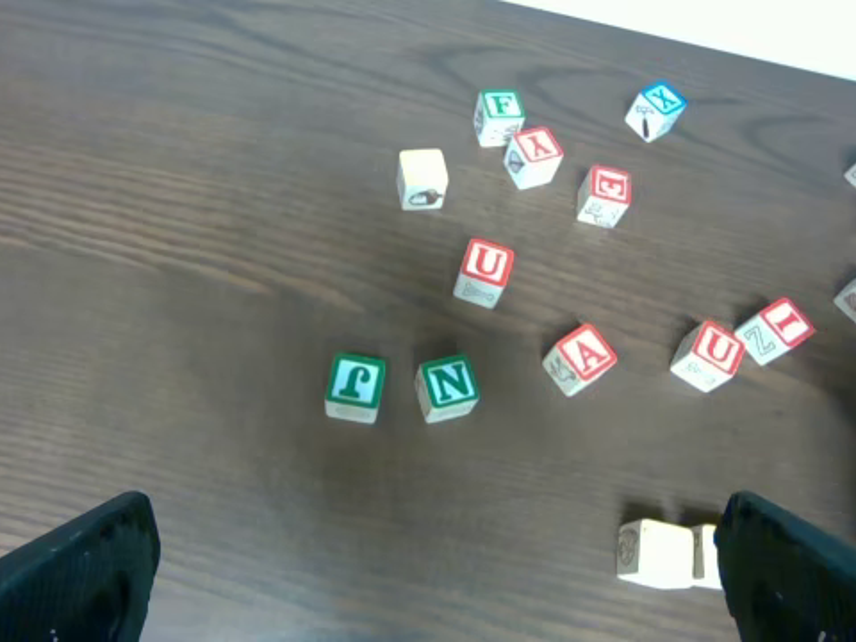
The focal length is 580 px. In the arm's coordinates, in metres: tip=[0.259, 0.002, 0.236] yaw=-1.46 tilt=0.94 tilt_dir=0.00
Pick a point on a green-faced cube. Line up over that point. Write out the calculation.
Green-faced cube: pixel (353, 391)
Going straight down, the gripper lands at: (361, 590)
Offset right in the picture ≈ -0.012 m
Offset up in the picture ≈ 0.102 m
Picture right, in the arm's axes = (cos(yaw), sin(yaw)) = (cos(-1.46), sin(-1.46)) = (0.111, -0.994)
Picture up, in the arm's axes = (-sin(yaw), cos(yaw)) = (0.994, 0.111)
Move = offset right × picture right + offset up × picture up = -0.012 × (0.111, -0.994) + 0.102 × (0.994, 0.111) = (0.100, 0.023) m
Goal = tip + move = (0.259, 0.002) + (0.100, 0.023) = (0.359, 0.025) m
Distance to move = √(0.100² + 0.023²) = 0.103 m
Lined up already (within 0.02 m)? 0.103 ≥ 0.02, so no
